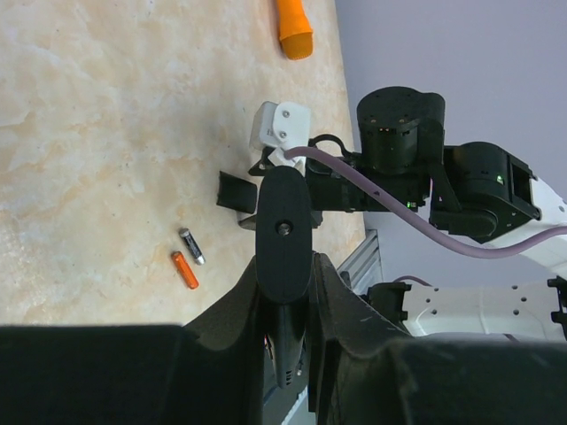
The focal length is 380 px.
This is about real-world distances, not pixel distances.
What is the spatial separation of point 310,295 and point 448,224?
0.26m

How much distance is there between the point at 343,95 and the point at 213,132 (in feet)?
1.37

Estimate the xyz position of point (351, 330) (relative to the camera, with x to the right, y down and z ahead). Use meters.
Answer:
(0.015, 0.026, 0.083)

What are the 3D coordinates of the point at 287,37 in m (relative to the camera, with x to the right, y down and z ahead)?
(0.006, -0.249, 0.543)

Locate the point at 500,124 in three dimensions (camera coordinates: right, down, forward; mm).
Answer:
(417, -169, 720)

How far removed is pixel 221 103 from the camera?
0.45m

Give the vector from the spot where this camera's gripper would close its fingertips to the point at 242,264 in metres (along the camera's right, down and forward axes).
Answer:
(-0.054, 0.044, 0.322)

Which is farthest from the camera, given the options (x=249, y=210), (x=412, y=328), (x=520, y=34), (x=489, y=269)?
(x=489, y=269)

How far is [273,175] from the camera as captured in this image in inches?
4.15

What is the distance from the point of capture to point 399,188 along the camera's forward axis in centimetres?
34.6

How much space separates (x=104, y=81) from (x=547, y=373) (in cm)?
35.7

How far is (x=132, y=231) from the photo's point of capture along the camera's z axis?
1.112 feet

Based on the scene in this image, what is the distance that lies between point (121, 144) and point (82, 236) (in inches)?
3.37

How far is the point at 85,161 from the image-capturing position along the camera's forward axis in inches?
11.94

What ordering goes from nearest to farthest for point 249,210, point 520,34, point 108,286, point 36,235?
point 36,235
point 108,286
point 249,210
point 520,34

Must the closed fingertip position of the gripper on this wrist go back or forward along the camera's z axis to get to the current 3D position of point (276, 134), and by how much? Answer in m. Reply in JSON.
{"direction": "forward", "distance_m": 0.161}

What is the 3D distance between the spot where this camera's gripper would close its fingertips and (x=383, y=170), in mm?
206

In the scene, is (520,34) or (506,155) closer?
(506,155)

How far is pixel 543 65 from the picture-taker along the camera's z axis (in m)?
0.66

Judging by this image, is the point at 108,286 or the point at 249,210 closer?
the point at 108,286

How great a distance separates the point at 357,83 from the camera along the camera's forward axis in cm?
82.0

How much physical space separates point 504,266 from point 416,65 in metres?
0.46

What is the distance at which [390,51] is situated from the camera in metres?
0.78

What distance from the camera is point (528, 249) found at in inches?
13.21

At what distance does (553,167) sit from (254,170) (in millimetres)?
585

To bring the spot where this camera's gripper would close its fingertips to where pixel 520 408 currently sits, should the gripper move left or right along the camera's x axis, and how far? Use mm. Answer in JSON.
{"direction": "right", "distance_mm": 16}

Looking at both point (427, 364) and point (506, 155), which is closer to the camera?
point (427, 364)
